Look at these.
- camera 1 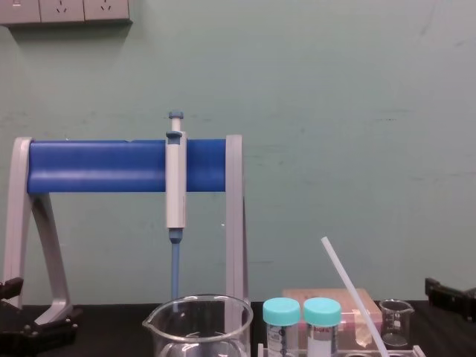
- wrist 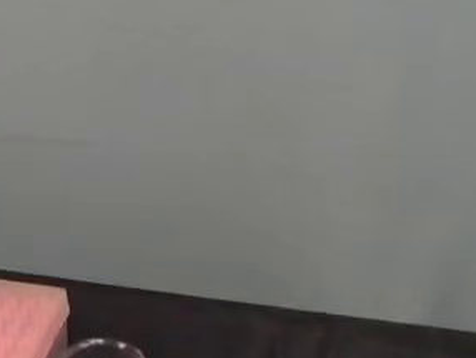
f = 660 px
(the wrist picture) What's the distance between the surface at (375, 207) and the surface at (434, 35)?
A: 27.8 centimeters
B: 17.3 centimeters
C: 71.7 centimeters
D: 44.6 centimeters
B
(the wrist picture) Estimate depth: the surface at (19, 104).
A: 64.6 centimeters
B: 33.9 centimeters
A
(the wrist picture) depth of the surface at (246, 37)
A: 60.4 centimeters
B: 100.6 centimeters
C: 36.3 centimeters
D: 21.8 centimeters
A
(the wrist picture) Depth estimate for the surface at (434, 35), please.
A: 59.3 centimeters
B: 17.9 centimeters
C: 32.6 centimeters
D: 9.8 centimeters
A
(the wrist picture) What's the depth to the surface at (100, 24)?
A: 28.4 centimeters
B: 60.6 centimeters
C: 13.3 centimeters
B
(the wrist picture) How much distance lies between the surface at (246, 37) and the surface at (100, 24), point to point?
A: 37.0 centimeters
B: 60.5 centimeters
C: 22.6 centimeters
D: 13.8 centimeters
D
